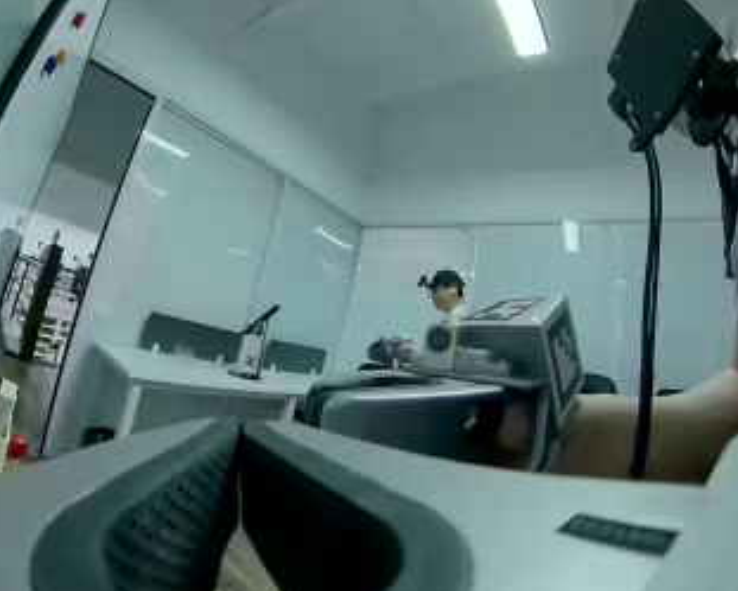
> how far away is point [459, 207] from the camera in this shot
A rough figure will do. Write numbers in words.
three hundred twenty-six centimetres
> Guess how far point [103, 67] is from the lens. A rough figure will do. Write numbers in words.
one hundred thirty-six centimetres
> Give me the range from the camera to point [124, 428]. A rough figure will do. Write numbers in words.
one hundred thirty-four centimetres
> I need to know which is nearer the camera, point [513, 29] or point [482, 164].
point [513, 29]
